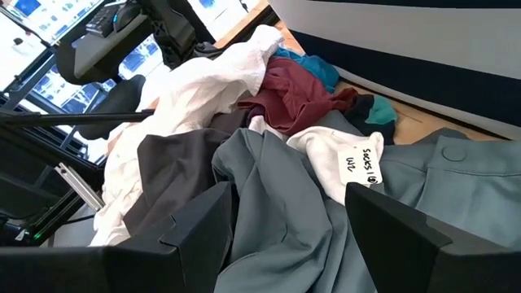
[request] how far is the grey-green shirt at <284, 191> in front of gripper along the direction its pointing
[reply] 4.3 in
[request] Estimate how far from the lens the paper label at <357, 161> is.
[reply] 9.5 in
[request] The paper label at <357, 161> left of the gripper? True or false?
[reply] False
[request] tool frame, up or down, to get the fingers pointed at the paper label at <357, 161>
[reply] Down
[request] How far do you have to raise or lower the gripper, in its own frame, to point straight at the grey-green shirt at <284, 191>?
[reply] 2.5 in down
